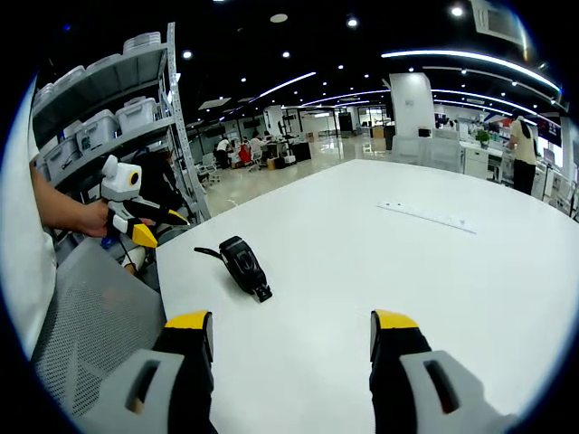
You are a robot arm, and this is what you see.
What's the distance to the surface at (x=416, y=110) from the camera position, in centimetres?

around 362.7cm

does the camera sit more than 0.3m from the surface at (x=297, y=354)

nope

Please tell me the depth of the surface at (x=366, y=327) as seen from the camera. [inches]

around 8.3in

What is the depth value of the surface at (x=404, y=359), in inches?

around 2.9in

